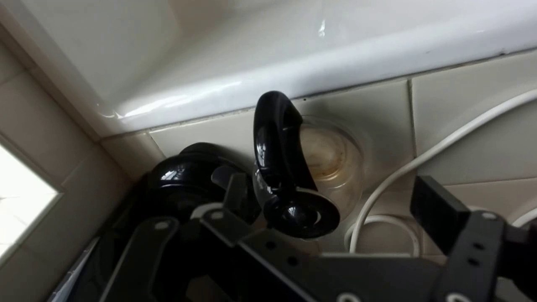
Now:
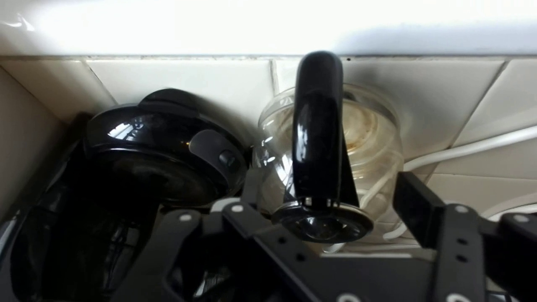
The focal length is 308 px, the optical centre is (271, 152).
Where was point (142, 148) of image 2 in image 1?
[181, 184]
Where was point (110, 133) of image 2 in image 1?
[162, 178]
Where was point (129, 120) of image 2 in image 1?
[174, 167]
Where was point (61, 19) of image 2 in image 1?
[134, 107]
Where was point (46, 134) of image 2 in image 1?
[124, 191]
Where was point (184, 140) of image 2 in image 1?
[208, 175]
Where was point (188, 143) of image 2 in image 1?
[210, 176]
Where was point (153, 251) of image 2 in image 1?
on the gripper
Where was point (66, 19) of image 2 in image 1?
[137, 107]
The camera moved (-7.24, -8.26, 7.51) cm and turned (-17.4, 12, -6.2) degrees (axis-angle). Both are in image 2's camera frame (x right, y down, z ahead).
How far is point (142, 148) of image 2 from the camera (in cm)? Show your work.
In image 1: (181, 184)
Lens distortion: small
Without the rotation = (181, 184) rotated by (17.4, -12, 6.2) degrees = (104, 73)
Disparity in y = 73 - 148 = -75 px
Pixels from centre = 73 - 152 = -79 px
Depth = (focal length * move down - pixels from centre * move ahead) / disparity = (308 * (-8.26) - (-79) * 7.51) / (-75) = (-2544.08 - (-593.29)) / (-75) = -1950.79 / (-75) = 26.0 cm
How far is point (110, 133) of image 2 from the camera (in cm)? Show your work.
In image 1: (162, 178)
Lens distortion: small
Without the rotation = (162, 178) rotated by (17.4, -12, 6.2) degrees = (80, 63)
Disparity in y = 63 - 133 = -70 px
Pixels from centre = 63 - 152 = -89 px
Depth = (focal length * move down - pixels from centre * move ahead) / disparity = (308 * (-8.26) - (-89) * 7.51) / (-70) = (-2544.08 - (-668.39)) / (-70) = -1875.69 / (-70) = 26.8 cm
